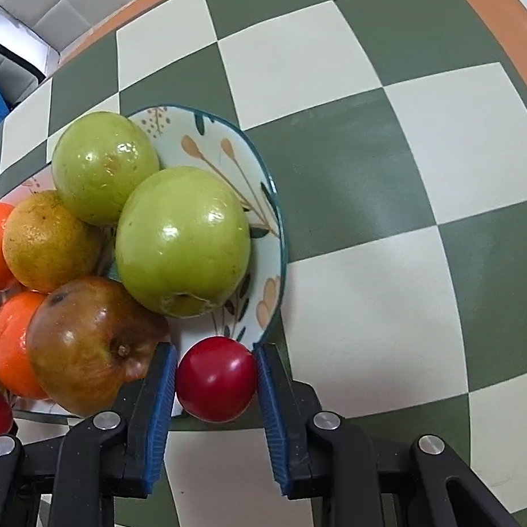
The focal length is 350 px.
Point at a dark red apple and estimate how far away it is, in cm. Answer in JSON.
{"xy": [215, 376], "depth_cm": 10.7}
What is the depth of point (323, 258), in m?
0.15
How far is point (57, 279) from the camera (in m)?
0.17
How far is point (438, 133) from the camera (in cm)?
13.2
